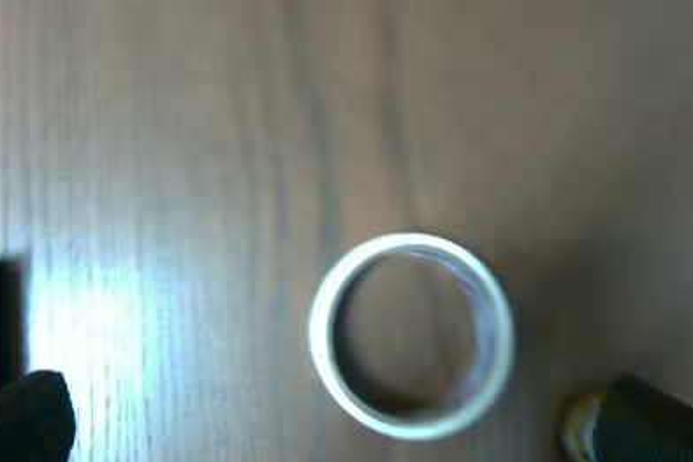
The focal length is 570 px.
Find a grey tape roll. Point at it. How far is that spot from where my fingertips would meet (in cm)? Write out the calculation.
Where the fingertips would meet: at (324, 406), depth ≈ 9.5 cm
Grey tape roll: at (424, 424), depth ≈ 26.6 cm
Forward = object depth - fingertip depth = 26.6 - 9.5 = 17.1 cm
Right of the fingertips ≈ 4.5 cm
Down from the fingertips ≈ 6.9 cm
Straight-line distance = sqrt(forward^2 + right^2 + down^2) = sqrt(17.1^2 + 4.5^2 + 6.9^2) = 19.0 cm
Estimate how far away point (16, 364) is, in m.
0.262
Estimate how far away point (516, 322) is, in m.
0.285
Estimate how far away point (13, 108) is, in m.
0.282
